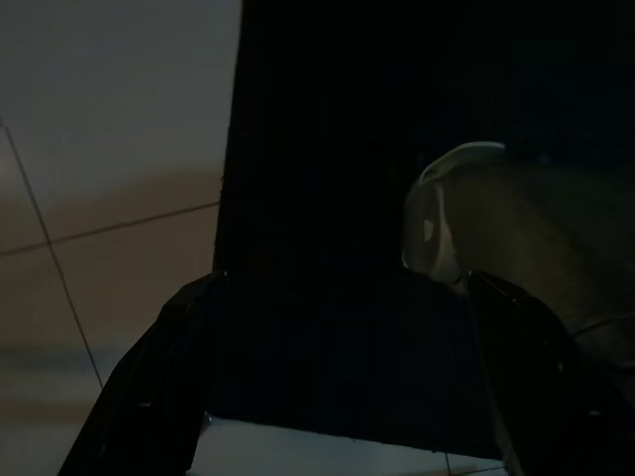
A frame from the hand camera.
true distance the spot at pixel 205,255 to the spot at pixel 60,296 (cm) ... 28.2
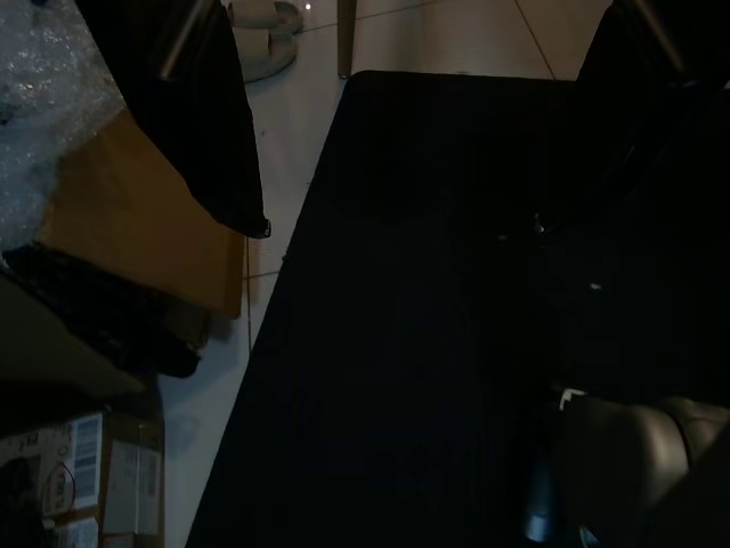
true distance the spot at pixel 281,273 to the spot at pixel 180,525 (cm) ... 35.9
